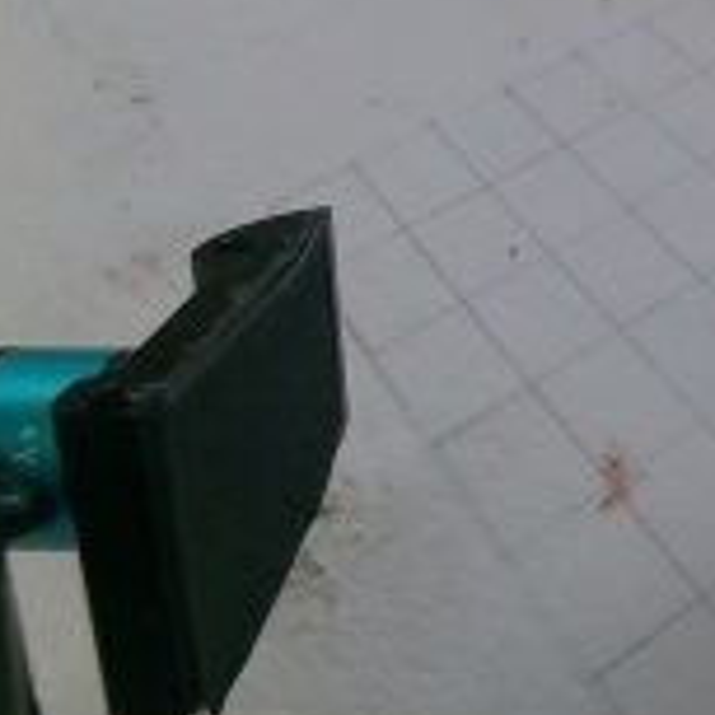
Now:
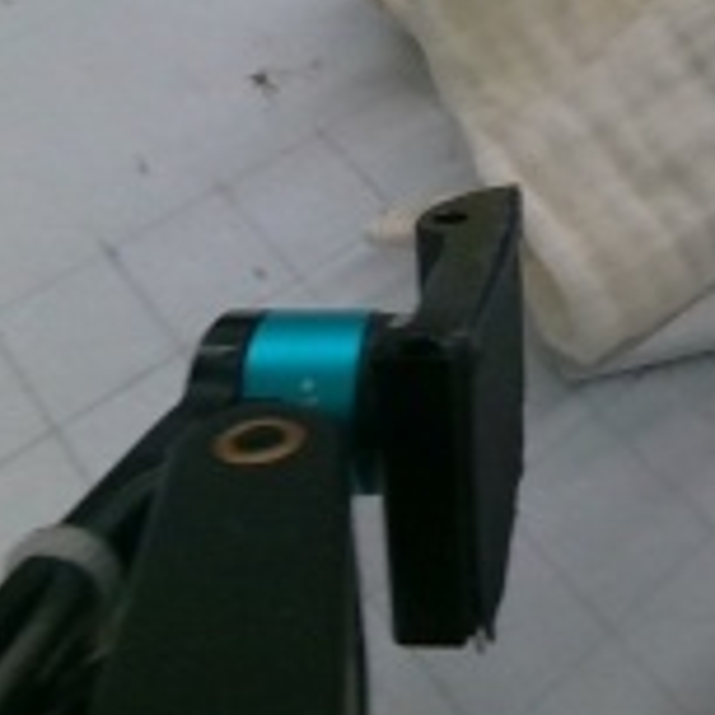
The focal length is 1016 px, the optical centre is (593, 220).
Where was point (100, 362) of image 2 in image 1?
[510, 149]
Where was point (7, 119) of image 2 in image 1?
[426, 15]
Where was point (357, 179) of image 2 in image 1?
[668, 50]
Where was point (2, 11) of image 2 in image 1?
out of view
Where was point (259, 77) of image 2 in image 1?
out of view
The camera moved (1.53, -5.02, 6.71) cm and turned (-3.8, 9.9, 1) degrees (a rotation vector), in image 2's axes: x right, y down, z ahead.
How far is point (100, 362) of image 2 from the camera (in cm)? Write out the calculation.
In image 1: (510, 149)
Lens distortion: small
Corrected for the turn = (510, 149) rotated by (3.8, -9.9, -1) degrees = (326, 81)
Parallax in y = 81 − 362 = -281 px
Pixels from centre = 81 − 220 = -139 px
Depth = (focal length × move down − pixels from centre × move ahead) / parallax = (1016 × (-5.02) − (-139) × 6.71) / (-281) = (-5100.32 − (-932.69)) / (-281) = -4167.63 / (-281) = 14.8 cm
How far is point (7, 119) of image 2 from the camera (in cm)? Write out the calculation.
In image 1: (426, 15)
Lens distortion: small
Corrected for the turn = (426, 15) rotated by (3.8, -9.9, -1) degrees = (230, -63)
Parallax in x = 230 − 7 = 223 px
Pixels from centre = 230 − 593 = -363 px
Depth = (focal length × move right − pixels from centre × move ahead) / parallax = (1016 × 1.53 − (-363) × 6.71) / 223 = (1554.48 − (-2435.73)) / 223 = 3990.21 / 223 = 17.9 cm
